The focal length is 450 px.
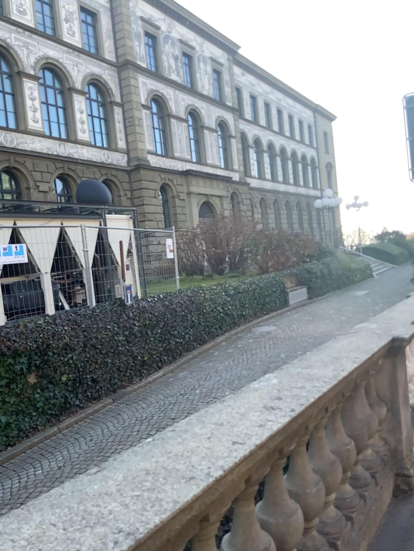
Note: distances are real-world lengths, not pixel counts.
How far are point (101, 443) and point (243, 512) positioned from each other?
59 cm

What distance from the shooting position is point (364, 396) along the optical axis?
2721mm

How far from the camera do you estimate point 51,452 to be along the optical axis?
50.2 inches

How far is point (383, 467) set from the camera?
298cm

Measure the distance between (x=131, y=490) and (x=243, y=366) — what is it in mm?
1284

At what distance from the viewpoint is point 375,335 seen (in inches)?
110

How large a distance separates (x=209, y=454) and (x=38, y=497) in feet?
1.40

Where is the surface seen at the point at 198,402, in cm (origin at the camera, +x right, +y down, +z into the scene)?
(-3, 49, 166)

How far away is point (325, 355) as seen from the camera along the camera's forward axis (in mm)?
2344

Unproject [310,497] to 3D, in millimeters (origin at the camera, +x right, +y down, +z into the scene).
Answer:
(443, 967, 1919)

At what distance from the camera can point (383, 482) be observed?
9.06 feet

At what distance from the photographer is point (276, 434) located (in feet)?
4.51

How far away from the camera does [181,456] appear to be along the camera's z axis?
1184 mm

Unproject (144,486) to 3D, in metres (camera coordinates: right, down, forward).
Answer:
(-0.14, 0.49, 1.03)

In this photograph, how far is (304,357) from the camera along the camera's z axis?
2.33 m
